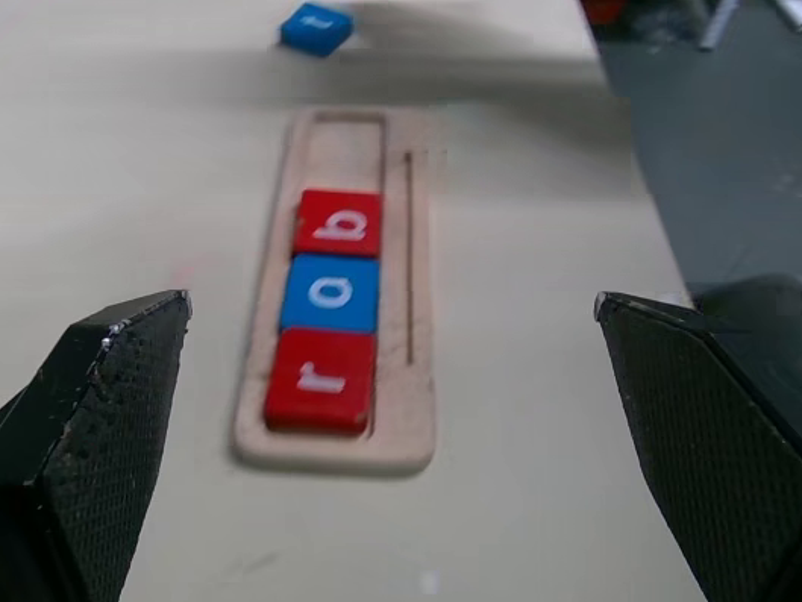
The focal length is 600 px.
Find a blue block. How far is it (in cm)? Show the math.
Location: (331, 290)
Opposite edges: (285, 292), (378, 295)
Size in pixels = √((378 - 285)² + (295 - 292)²) = 93 px
Actual size ≈ 3.1 cm
Depth = focal length × actual size / size in pixels = 600 × 3.1 / 93 = 20.0 cm
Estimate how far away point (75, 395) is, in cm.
6.5
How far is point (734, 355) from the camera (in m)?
0.07
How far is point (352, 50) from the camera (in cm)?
31.6
